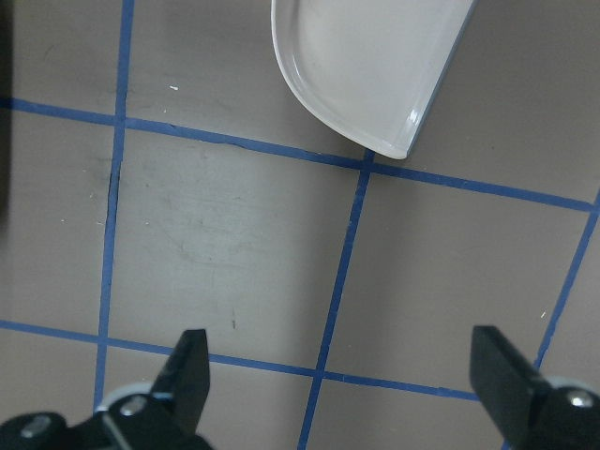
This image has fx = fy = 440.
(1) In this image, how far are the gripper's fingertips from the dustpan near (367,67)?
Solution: 0.302 m.
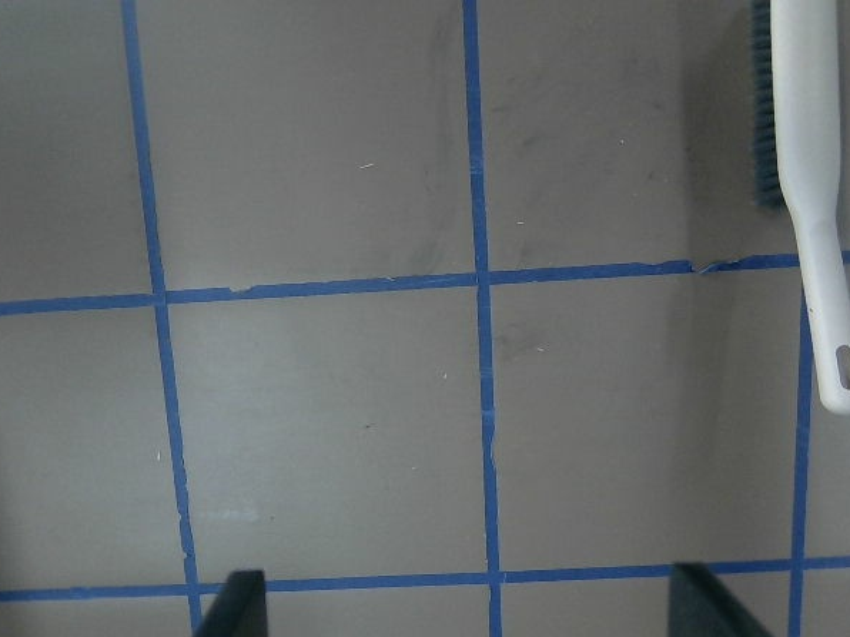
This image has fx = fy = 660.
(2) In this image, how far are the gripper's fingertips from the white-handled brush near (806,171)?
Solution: 0.394 m.
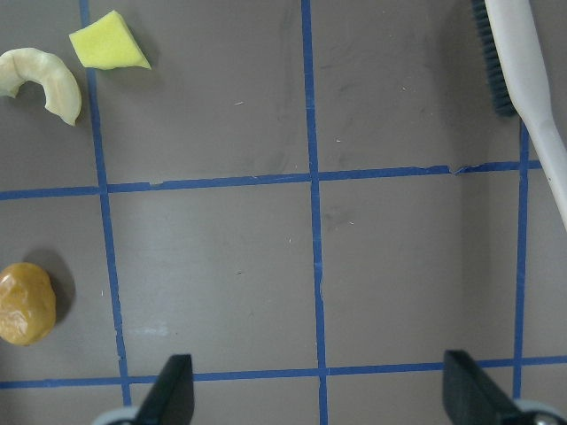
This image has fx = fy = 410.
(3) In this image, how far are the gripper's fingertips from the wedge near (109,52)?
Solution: 0.411 m.
